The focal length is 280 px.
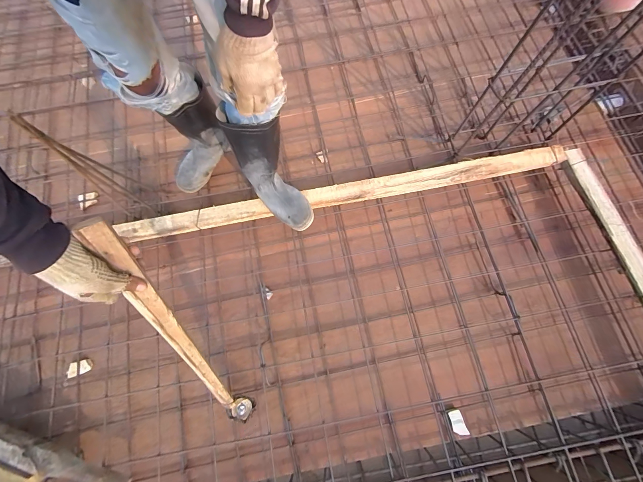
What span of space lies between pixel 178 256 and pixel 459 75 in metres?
1.354

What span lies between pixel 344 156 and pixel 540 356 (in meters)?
0.960

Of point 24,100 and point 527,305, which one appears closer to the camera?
point 527,305

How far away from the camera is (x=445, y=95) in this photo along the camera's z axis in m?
1.194

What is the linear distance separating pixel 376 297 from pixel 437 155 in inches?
24.48

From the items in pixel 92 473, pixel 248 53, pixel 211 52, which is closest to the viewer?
pixel 248 53

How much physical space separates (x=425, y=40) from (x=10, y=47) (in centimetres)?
191.1

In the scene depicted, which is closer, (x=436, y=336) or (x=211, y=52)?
(x=211, y=52)

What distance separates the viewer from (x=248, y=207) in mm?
936

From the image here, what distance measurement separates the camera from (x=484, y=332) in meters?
0.899

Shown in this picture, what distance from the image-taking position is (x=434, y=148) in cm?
111.0

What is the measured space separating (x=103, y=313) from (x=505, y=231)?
1408 mm

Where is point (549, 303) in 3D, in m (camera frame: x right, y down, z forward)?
(0.760, 0.210, 0.923)

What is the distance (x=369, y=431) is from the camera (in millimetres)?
825

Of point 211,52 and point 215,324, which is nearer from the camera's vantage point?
point 211,52

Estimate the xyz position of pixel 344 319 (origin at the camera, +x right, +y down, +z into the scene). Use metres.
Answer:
(0.076, 0.261, 0.927)

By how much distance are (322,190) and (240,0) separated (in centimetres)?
60.1

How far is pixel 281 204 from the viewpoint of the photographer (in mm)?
861

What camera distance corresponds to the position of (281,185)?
0.877m

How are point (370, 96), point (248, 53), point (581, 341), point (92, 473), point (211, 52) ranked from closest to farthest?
point (248, 53) < point (211, 52) < point (92, 473) < point (581, 341) < point (370, 96)

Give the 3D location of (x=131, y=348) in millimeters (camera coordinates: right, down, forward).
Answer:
(-617, 348, 896)

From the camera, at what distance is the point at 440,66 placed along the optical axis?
1.242 meters

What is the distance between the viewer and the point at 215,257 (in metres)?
0.969
